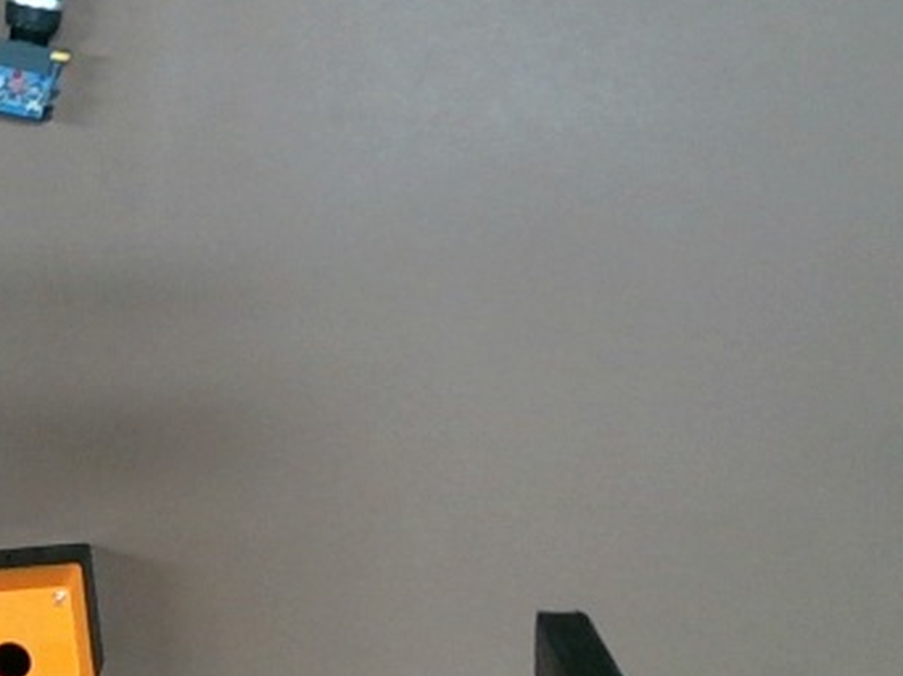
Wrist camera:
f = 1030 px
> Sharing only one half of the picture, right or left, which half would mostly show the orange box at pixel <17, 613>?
left
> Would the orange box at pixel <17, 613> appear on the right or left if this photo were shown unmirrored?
left
